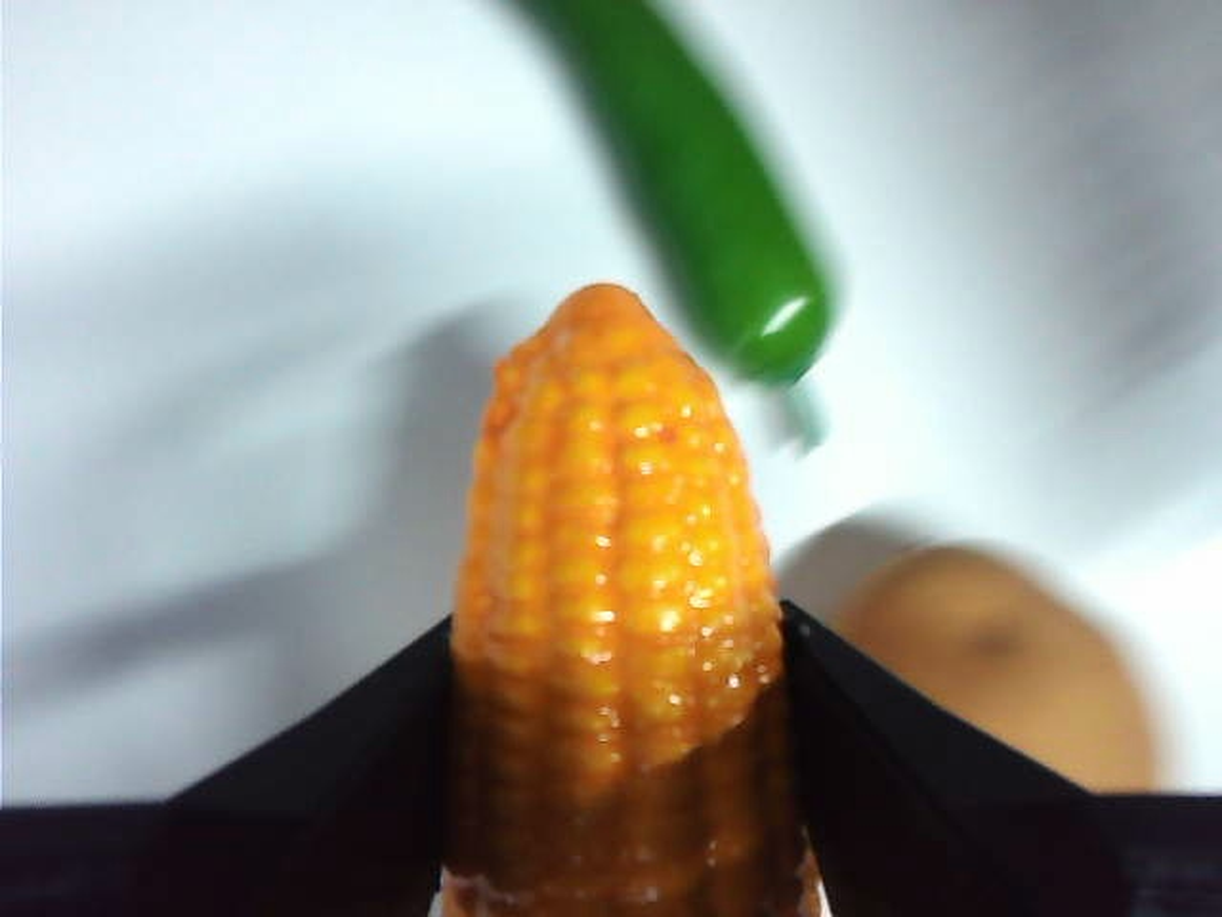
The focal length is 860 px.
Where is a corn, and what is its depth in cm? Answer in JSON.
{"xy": [621, 768], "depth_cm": 9.2}
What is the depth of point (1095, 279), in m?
0.229
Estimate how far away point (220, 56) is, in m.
0.197
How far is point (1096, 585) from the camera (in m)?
0.219
